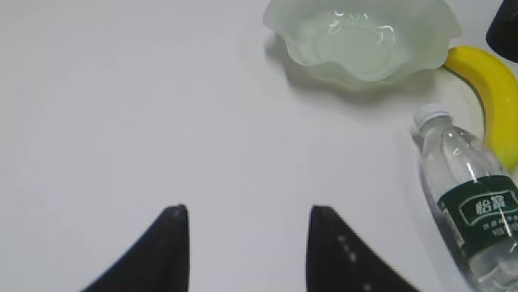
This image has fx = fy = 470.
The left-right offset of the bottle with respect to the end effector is 0.181 meters to the right.
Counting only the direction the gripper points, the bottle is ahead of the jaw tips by 0.188 meters.
